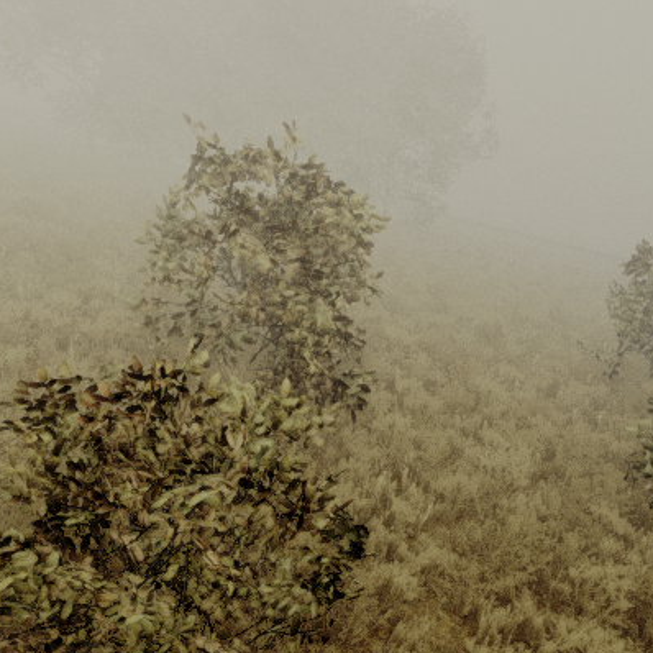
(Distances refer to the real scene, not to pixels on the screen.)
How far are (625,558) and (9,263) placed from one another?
11.4 metres

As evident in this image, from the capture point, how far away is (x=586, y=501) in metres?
6.34

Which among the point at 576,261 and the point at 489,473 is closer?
the point at 489,473

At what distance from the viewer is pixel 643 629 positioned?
5197 millimetres

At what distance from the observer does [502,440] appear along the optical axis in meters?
7.52

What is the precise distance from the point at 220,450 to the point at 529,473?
5.56 metres

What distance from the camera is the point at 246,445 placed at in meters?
3.09

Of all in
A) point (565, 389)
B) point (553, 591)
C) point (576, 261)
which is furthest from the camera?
point (576, 261)

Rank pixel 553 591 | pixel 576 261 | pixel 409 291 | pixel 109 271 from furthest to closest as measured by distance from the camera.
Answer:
pixel 576 261
pixel 409 291
pixel 109 271
pixel 553 591

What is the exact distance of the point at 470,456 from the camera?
7056 millimetres

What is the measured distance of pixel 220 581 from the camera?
8.76 ft

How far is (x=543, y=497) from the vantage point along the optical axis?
6684 mm

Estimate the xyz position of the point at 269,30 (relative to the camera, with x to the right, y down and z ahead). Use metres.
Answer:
(-2.77, -14.75, 25.05)

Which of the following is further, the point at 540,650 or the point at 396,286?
the point at 396,286

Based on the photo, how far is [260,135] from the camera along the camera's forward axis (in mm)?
31626

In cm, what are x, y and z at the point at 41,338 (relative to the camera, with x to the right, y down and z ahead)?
(-403, 12, 805)

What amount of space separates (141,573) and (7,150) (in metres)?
27.8

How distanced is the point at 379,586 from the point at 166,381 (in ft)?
10.8

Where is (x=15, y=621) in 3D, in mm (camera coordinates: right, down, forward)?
(-1432, 1353, 2784)

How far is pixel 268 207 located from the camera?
6.88 metres

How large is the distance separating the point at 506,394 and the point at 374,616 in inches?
204

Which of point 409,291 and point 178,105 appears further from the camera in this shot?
point 178,105
